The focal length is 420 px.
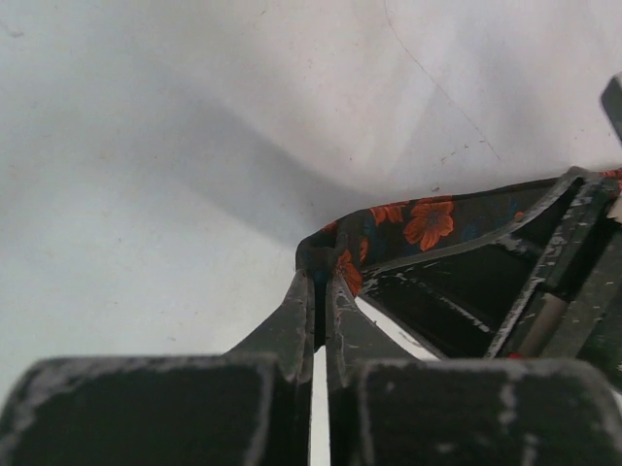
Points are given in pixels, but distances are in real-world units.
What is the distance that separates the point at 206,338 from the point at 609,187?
182 mm

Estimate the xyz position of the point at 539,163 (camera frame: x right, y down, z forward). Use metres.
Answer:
(0.193, -0.059, 0.343)

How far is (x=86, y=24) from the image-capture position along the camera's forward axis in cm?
17.0

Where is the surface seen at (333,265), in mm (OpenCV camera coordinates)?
(8, 11, 138)

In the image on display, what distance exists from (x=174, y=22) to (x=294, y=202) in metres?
0.10

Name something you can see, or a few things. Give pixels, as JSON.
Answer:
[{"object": "tie", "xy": [420, 223]}]

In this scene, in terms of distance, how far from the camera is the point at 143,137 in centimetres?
18.3

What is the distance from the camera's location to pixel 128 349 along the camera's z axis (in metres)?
0.18

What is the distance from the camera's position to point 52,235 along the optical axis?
16.7 cm

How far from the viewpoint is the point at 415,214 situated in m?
0.25

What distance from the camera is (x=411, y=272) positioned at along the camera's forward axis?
0.661 ft

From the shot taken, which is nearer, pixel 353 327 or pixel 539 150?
pixel 353 327

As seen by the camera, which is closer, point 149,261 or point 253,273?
point 149,261

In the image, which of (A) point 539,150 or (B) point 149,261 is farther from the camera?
(A) point 539,150

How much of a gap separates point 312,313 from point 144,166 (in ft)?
0.38

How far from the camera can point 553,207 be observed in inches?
6.43

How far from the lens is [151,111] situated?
7.24 inches

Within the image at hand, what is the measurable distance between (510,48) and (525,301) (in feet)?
0.79
